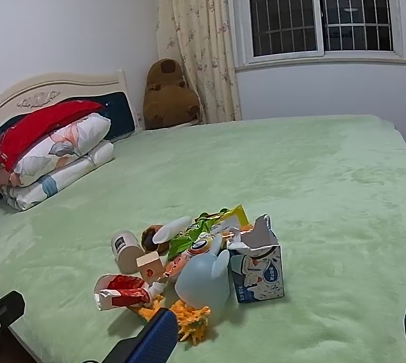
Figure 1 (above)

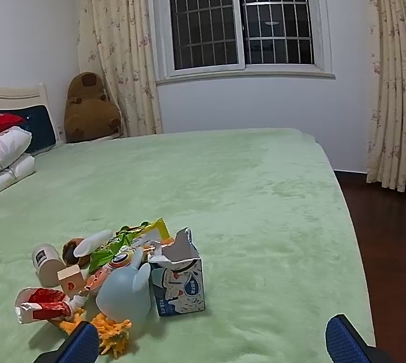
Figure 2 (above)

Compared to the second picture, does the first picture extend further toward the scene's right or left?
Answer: left
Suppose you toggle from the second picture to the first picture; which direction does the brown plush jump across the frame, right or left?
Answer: right
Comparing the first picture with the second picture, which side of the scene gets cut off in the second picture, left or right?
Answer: left
